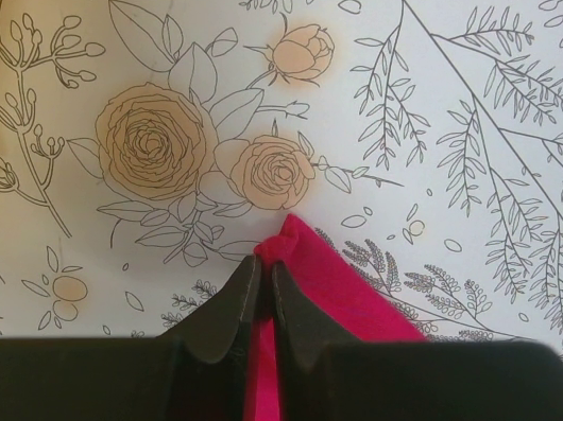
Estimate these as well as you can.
> What is the Euclidean distance between pixel <140, 19> and pixel <35, 200>, in millimetres?
They're about 71 mm apart.
> How much farther away does pixel <455, 286> sit than pixel <140, 19>, in millimetres?
About 38 mm further away.
> I'd like the distance from the camera to pixel <35, 200>. Measure in millimetres.
The camera is 141 mm from pixel <35, 200>.
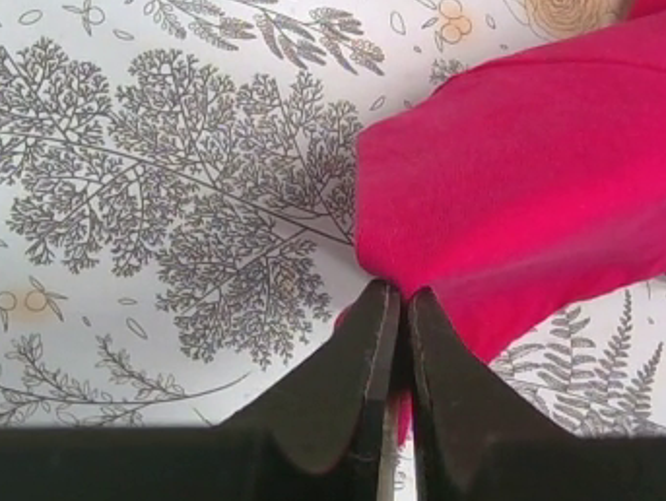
> What is the Euclidean distance between pixel <251, 177> and pixel <294, 35>, in millimetres?
They're about 54 mm apart.
> How much farther away does pixel <294, 35> sit than pixel <348, 344>, in millimetres?
About 165 mm further away.
> I'd like the distance from the camera to pixel <523, 344>. Measure in millimetres.
The camera is 297 mm from pixel <523, 344>.
